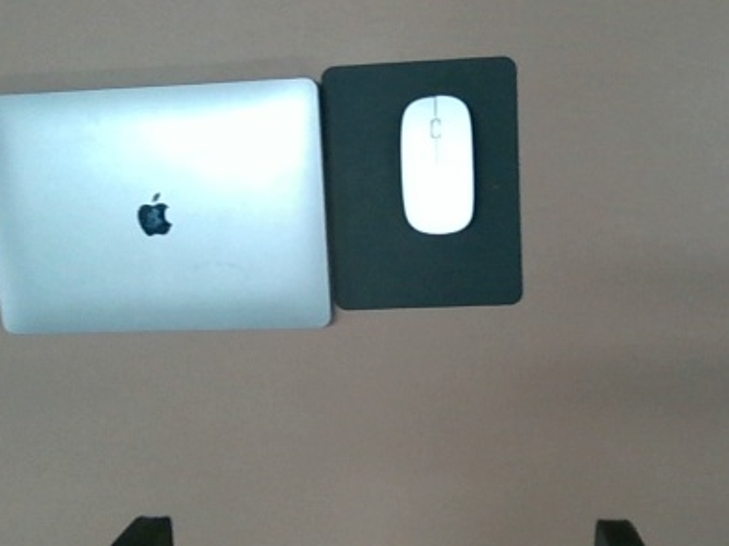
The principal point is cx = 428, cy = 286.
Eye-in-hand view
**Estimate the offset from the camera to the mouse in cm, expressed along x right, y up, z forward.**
(0.6, 13.4, 58.6)

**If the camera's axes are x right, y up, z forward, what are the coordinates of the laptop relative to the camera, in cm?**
(-23.8, 6.7, 61.9)

